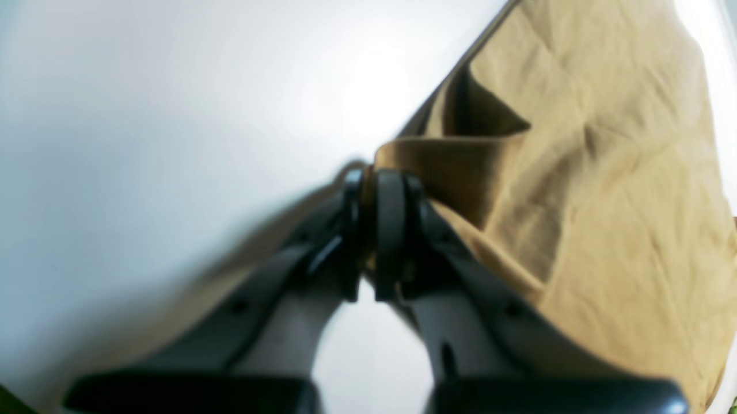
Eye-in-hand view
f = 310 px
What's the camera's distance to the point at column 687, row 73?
26 centimeters
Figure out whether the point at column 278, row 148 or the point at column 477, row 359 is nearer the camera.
the point at column 477, row 359
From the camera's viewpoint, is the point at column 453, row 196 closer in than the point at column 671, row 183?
yes
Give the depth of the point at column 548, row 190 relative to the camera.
17 centimeters
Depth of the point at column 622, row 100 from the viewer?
21 centimeters
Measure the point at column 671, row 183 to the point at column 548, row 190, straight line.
17 centimeters
